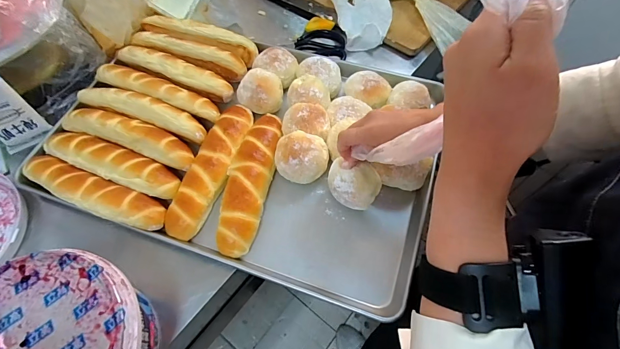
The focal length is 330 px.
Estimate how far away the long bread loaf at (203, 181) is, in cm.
50.5
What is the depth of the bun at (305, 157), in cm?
49.6
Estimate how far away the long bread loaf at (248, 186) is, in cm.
49.2
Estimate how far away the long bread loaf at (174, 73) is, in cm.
58.3
